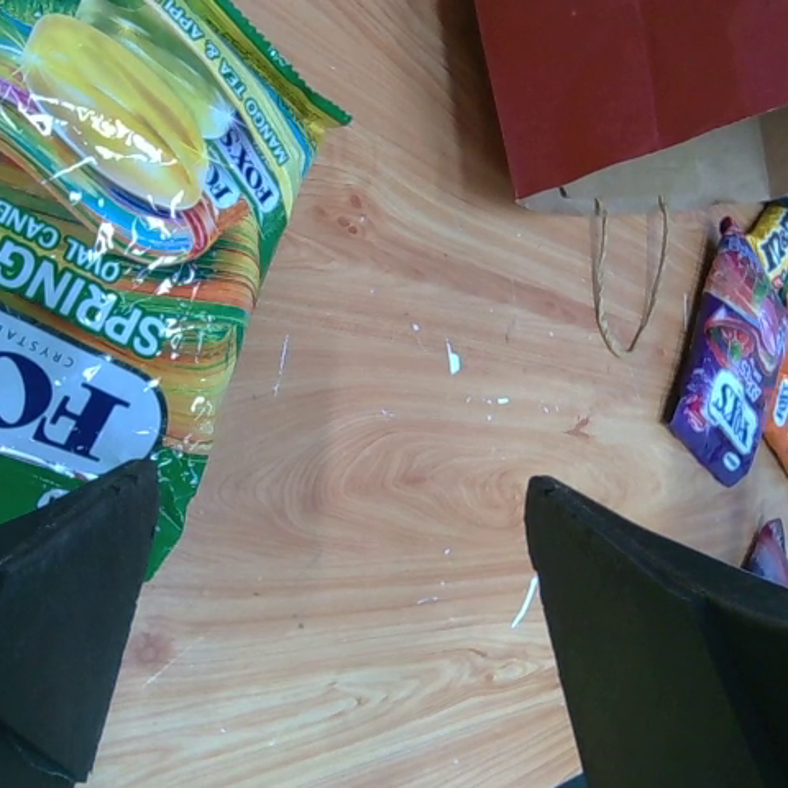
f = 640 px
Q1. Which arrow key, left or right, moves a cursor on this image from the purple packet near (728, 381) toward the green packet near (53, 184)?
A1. Left

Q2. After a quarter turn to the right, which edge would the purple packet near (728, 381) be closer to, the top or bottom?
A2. Bottom

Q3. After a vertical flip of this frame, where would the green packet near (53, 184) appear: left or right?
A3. Left

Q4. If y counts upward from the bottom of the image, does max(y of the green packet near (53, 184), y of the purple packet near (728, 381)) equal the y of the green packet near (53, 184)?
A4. Yes

